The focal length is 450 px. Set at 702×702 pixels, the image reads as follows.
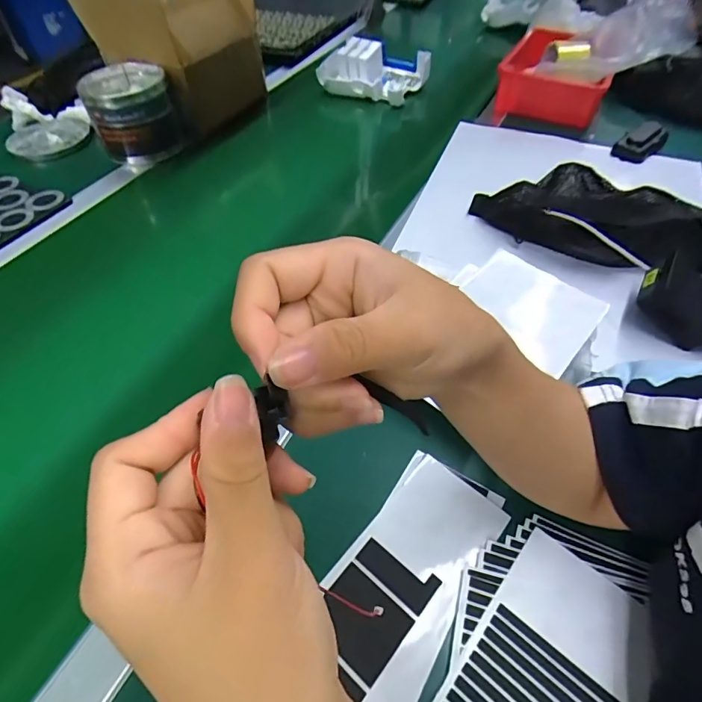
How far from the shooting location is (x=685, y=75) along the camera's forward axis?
82.5 centimetres

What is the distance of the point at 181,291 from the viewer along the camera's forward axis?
926mm

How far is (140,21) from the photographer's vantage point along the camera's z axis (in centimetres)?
65.0

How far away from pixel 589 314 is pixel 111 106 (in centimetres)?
68.6

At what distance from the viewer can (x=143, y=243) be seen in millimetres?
835

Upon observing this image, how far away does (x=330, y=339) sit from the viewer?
144mm

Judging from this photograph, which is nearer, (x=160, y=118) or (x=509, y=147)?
(x=160, y=118)

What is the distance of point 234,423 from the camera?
0.426 ft

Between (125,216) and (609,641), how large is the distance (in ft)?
2.835

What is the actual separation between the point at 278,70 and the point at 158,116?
36.6 centimetres

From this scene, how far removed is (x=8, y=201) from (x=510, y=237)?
0.693 m

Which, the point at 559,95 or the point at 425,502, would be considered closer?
the point at 425,502

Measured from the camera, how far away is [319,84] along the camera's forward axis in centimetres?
84.6

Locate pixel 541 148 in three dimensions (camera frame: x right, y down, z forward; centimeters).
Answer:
(32.5, -34.5, 76.8)

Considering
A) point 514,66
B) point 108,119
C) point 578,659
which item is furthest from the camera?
point 514,66

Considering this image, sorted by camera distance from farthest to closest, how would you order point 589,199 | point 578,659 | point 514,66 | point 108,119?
point 514,66
point 108,119
point 589,199
point 578,659

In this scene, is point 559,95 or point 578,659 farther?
point 559,95

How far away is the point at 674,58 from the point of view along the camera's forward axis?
2.605ft

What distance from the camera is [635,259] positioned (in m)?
0.491

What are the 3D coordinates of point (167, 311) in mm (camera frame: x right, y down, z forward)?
(-385, -82, 944)

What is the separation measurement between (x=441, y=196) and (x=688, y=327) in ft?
1.850

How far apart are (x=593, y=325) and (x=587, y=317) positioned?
11 millimetres

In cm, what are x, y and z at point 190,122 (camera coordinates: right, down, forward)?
(-26.7, -38.0, 74.5)
